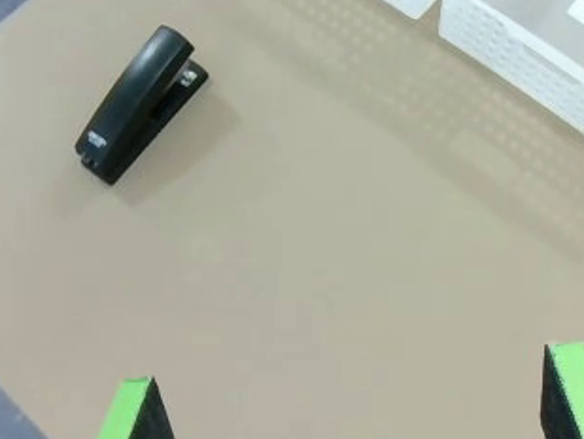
Prompt: Compare the depth of point (x=189, y=403) and point (x=265, y=148). Which is farther?
Response: point (x=265, y=148)

Prompt: The stapler at (x=140, y=103): more than 70 centimeters from the lens or not?
Response: no

Prompt: Next: point (x=91, y=411) or point (x=218, y=133), which is closer to the camera?
Response: point (x=91, y=411)

Prompt: the depth at point (x=133, y=250), in centimetres? Round it.
Response: 49 centimeters

Prompt: dist point (x=265, y=148) to the stapler at (x=140, y=103), in centimetres? Round it.
Response: 10 centimeters

Prompt: Checking: how far is point (x=448, y=188) from my camera right now, in centimetres? Round it.
Response: 51 centimeters

